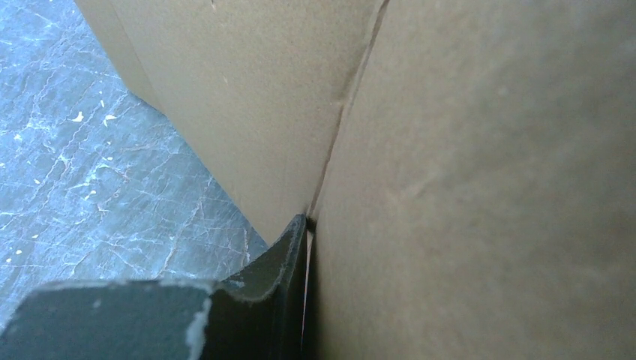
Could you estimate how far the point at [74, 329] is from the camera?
3.0 cm
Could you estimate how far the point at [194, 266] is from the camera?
24.6 cm
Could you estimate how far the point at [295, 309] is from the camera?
7.5 cm
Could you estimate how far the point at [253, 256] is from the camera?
25.5 cm
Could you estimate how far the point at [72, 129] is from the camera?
27.7 cm
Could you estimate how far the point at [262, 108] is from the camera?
13.2 cm
